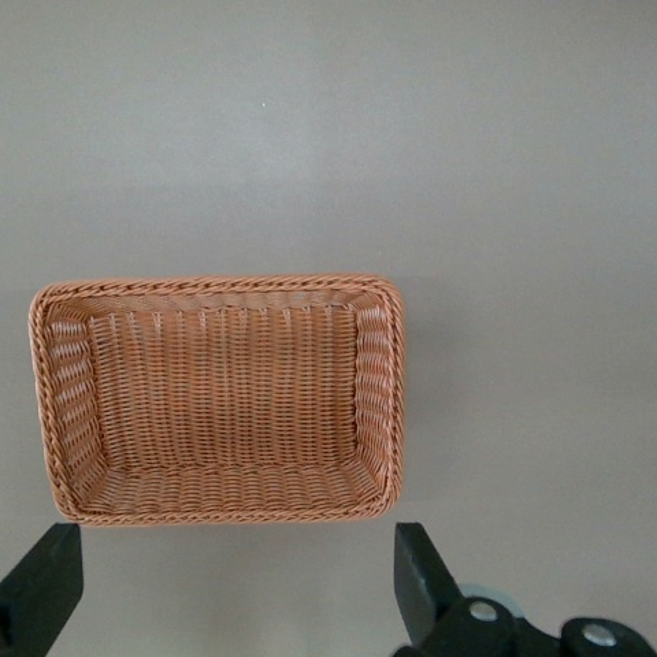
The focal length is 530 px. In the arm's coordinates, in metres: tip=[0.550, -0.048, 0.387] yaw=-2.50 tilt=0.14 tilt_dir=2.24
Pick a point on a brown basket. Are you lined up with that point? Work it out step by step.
Brown basket: at (203, 400)
Going straight down, the gripper lands at: (260, 310)
Gap right in the picture ≈ -0.062 m
Gap up in the picture ≈ -0.095 m
Picture right, in the arm's axes = (cos(yaw), sin(yaw)) = (cos(-2.50), sin(-2.50)) = (-0.801, -0.598)
Picture up, in the arm's axes = (-sin(yaw), cos(yaw)) = (0.598, -0.801)
Move = gap right * picture right + gap up * picture up = -0.062 * (-0.801, -0.598) + (-0.095) * (0.598, -0.801) = (-0.007, 0.113) m
Target = tip + move = (0.550, -0.048) + (-0.007, 0.113) = (0.543, 0.065) m
Length of the move = sqrt((-0.007)^2 + 0.113^2) = 0.113 m
Lined up (within 0.02 m)? 0.113 >= 0.02, so no
